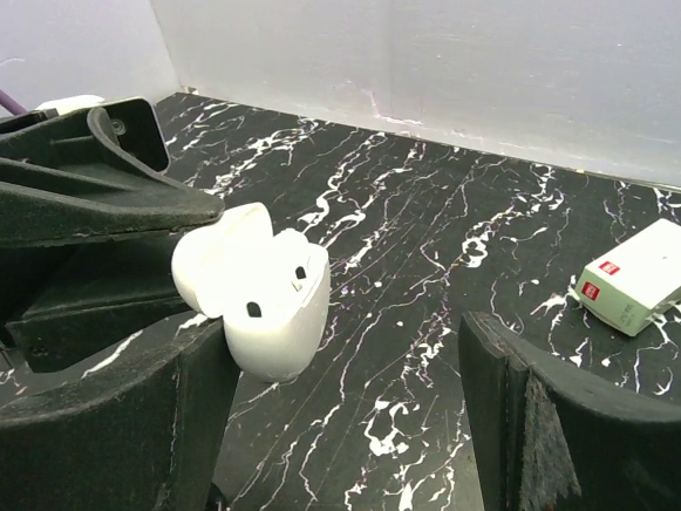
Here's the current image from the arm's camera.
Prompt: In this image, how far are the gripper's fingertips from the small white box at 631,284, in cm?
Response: 27.5 cm

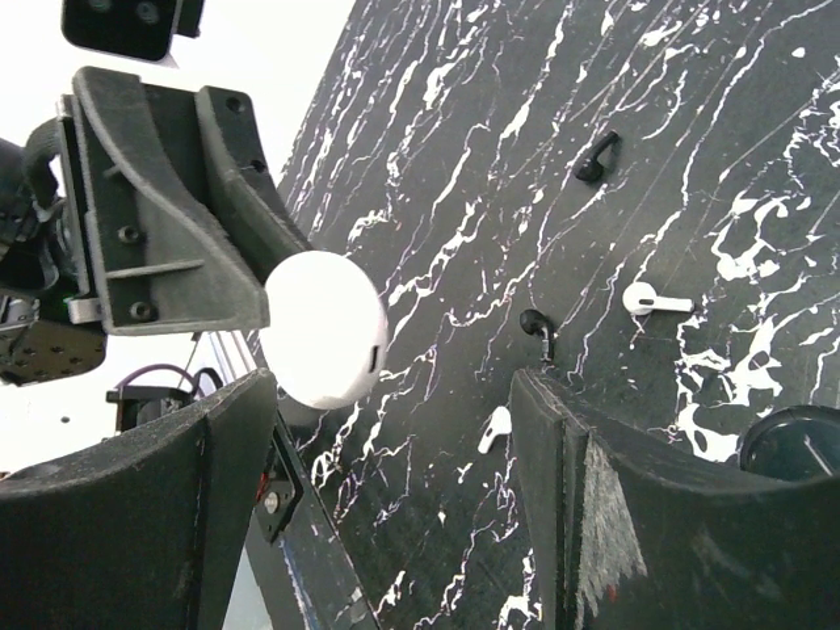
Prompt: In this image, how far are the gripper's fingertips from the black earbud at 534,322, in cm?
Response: 17.1 cm

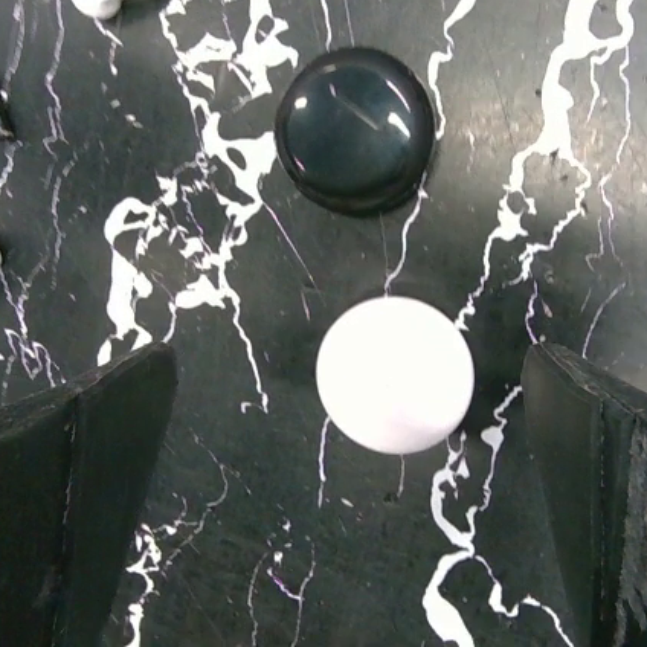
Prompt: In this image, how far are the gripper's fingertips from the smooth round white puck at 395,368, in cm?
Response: 3.9 cm

